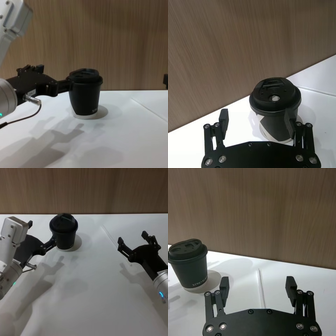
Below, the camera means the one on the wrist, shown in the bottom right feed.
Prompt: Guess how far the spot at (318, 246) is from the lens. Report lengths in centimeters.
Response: Maybe 38.9cm.

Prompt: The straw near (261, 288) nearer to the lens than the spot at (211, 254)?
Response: yes

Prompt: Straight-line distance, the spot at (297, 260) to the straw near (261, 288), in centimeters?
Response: Roughly 16.2cm.

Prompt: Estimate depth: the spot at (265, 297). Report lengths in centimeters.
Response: The camera is 31.6cm from the spot at (265, 297).

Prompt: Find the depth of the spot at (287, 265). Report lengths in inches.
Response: 16.8in.

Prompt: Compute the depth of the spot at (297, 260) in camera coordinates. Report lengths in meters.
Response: Depth: 0.428m.

